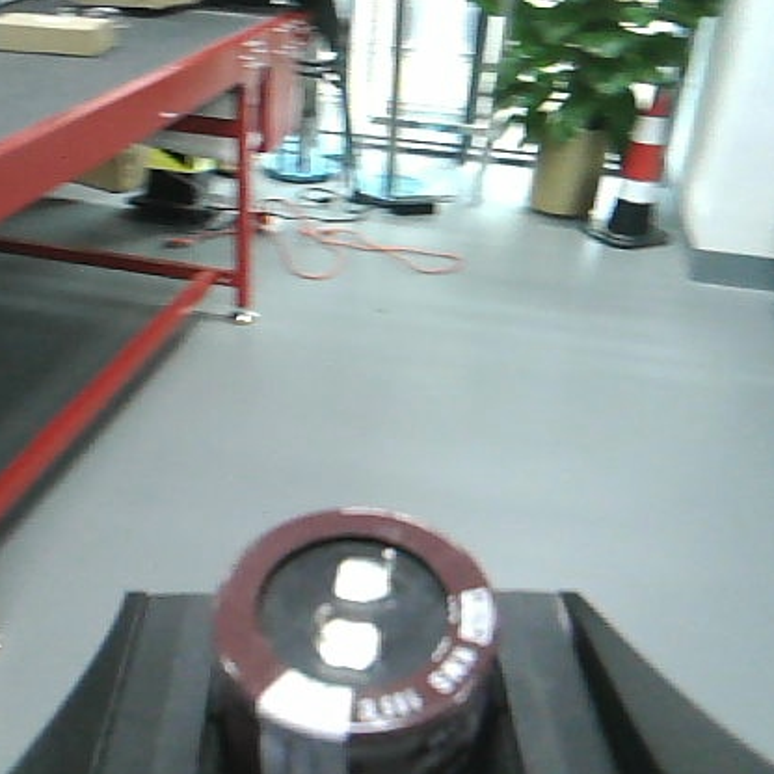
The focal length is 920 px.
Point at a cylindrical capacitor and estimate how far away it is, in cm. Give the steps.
Location: (354, 616)
Endpoints: (222, 697), (486, 697)
Size in the image = 486 - 222 = 264 px
True size ≈ 2.7 cm
Depth = focal length · true size / size in the image = 920 · 2.7 / 264 = 9.4 cm
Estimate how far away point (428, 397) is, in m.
2.30
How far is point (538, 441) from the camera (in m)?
2.15
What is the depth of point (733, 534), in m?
1.89
